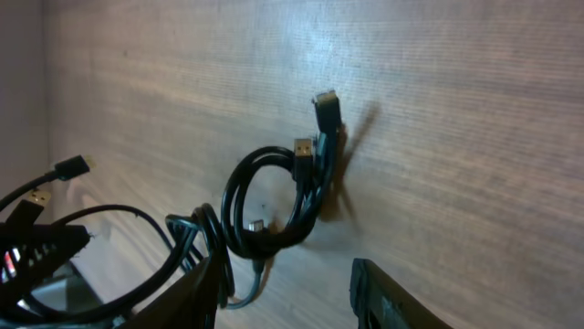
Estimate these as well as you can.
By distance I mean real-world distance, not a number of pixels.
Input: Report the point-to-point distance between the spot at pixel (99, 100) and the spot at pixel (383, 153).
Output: The distance separating the spot at pixel (99, 100) and the spot at pixel (383, 153) is roughly 0.468 m.
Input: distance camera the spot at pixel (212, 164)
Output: The distance between the lens and the spot at pixel (212, 164) is 0.309 m.
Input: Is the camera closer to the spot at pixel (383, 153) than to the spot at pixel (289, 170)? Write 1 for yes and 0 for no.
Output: 1
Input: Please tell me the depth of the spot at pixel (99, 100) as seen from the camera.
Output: The spot at pixel (99, 100) sits 0.471 m from the camera.
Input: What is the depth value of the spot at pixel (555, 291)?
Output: The image puts the spot at pixel (555, 291) at a depth of 0.149 m.
